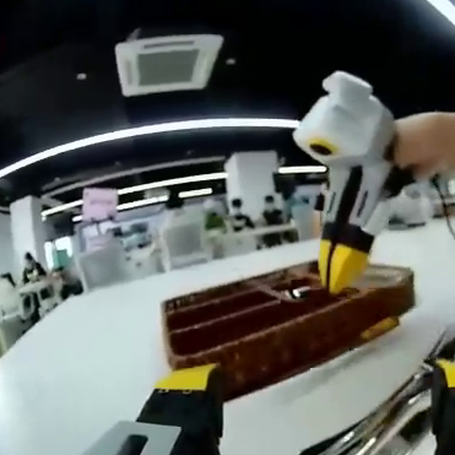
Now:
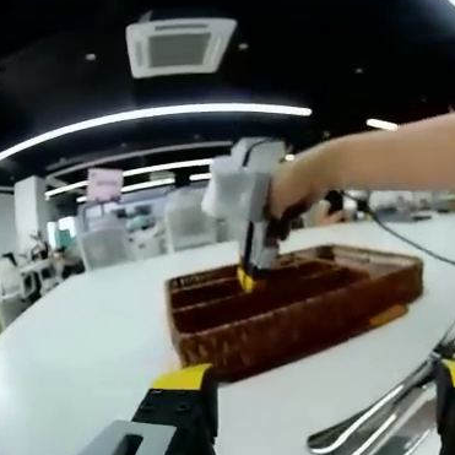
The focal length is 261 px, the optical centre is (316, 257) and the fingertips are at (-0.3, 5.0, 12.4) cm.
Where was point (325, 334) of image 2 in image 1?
[316, 351]
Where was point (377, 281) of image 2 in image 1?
[368, 295]
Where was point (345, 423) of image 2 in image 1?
[336, 437]
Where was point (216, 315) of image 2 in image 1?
[210, 336]
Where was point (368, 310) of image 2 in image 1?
[359, 325]
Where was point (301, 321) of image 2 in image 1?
[292, 340]
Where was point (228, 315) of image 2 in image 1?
[222, 336]
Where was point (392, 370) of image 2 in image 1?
[383, 383]
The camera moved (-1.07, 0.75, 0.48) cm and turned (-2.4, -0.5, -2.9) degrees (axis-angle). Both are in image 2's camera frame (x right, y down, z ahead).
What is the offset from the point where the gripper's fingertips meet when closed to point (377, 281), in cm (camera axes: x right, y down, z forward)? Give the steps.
Same point in image 1: (368, 295)
Lens distortion: small
Corrected for the turn = (368, 295) rotated by (2.4, 0.5, 2.9) degrees = (368, 287)
Disparity in x = 368 - 377 = -9 px, too small to triangulate
Depth: about 30.9 cm
Right of the camera: about 7.4 cm
Down from the camera: about 2.9 cm
From the fingertips = (right, down, depth) - fingertips = (7.4, 2.9, 30.9) - (-0.3, 5.0, 12.4) = (7.7, -2.1, 18.5) cm
Between the fingers? no
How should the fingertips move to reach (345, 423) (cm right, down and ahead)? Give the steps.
Same point in image 1: (336, 437)
Lens distortion: too large to triangulate
Depth: about 15.5 cm
Right of the camera: about 2.0 cm
Down from the camera: about 11.7 cm
From the fingertips = (right, down, depth) - fingertips = (2.0, 11.7, 15.5) - (-0.3, 5.0, 12.4) = (2.3, 6.7, 3.1) cm
Between the fingers? no
